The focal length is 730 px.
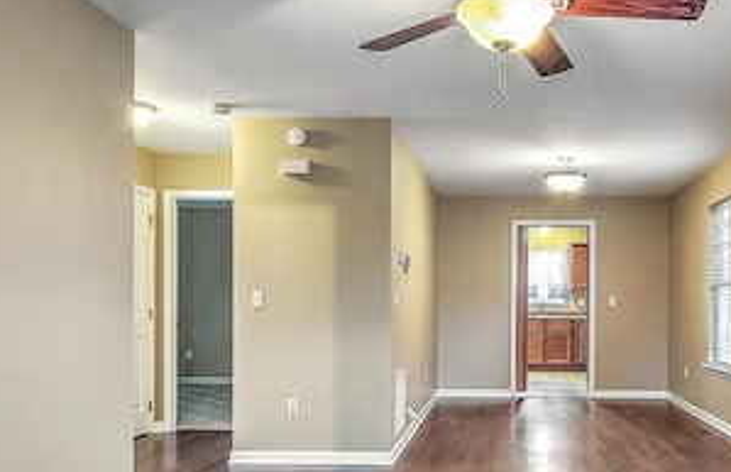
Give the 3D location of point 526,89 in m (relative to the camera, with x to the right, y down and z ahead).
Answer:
(0.98, -0.87, 4.30)

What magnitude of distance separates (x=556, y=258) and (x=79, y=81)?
9.49m

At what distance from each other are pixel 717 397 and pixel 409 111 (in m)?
3.87

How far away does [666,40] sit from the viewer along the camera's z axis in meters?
3.35

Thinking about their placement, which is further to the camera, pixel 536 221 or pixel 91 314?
pixel 536 221

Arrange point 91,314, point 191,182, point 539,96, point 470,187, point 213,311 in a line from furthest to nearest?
point 213,311 → point 470,187 → point 191,182 → point 539,96 → point 91,314

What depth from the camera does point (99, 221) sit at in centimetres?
347

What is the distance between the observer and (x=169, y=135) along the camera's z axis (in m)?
6.07

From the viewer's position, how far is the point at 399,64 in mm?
3983

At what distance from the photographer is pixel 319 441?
5101 millimetres

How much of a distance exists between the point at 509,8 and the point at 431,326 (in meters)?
5.81

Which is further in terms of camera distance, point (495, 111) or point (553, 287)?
point (553, 287)

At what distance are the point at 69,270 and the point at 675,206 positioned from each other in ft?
22.1

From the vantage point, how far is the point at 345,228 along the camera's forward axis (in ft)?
17.0

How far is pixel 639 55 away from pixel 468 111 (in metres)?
1.46

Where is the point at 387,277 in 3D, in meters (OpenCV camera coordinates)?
(0.18, 0.29, 5.09)

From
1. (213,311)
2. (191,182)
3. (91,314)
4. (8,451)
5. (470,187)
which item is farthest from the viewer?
(213,311)

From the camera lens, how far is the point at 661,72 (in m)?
3.83

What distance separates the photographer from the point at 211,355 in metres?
10.3

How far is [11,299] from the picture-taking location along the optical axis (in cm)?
293

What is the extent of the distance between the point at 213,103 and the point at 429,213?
124 inches

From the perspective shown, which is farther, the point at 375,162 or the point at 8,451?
the point at 375,162

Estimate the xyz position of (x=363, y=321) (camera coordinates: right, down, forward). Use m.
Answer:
(0.01, 0.60, 5.12)
